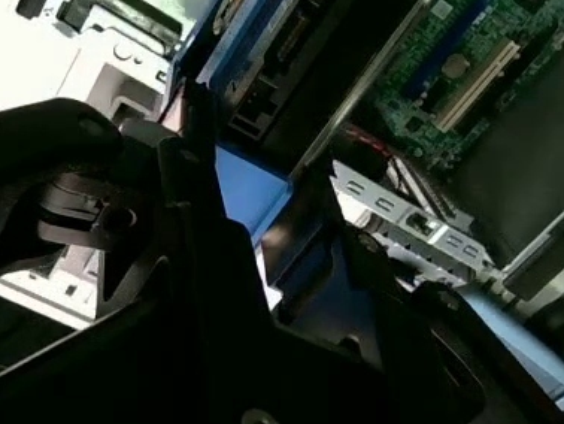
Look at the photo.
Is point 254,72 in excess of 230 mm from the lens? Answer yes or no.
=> No.
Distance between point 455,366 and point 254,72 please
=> Roughly 76 mm.
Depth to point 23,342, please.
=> Roughly 1589 mm.
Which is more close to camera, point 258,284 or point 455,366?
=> Point 258,284.
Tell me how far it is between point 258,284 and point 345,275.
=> Roughly 32 mm.
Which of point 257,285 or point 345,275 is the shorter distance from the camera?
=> Point 257,285.
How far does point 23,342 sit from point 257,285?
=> Roughly 1703 mm.
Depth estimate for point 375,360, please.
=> Roughly 92 mm.
